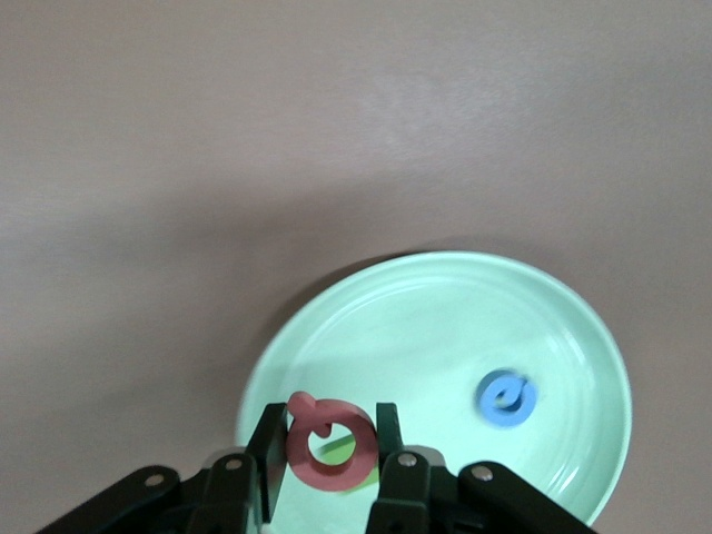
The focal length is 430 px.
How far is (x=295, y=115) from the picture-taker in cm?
20.1

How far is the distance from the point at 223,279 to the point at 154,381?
67mm

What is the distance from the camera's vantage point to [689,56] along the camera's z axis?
0.21 m

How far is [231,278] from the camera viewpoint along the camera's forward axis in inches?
8.49

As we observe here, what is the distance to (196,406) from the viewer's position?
0.23m

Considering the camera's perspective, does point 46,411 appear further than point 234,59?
Yes

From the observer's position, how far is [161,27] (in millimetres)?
190

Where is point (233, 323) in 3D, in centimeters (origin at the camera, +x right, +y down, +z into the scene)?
(-6.4, 2.8, 22.0)

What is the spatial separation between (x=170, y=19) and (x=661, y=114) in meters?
0.24

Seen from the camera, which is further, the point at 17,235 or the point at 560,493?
the point at 560,493

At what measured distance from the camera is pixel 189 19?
19.0cm

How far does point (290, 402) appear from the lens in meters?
0.15

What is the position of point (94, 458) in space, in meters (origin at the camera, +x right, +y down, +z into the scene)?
(-0.144, 0.103, 0.232)

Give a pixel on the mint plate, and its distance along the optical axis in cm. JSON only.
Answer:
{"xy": [556, 323], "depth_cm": 21.7}

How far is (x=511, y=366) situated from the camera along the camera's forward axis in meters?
0.23

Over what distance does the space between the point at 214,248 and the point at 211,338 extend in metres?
0.05

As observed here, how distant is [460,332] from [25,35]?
24.4cm
